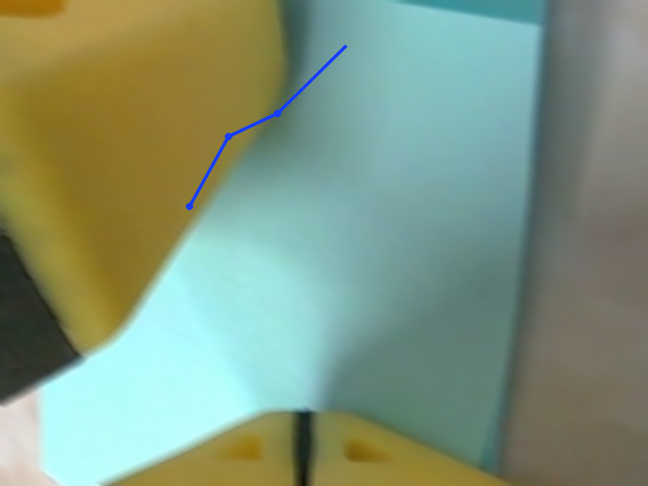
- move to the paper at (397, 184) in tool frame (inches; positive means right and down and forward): [+0.4, -1.4, +0.3]
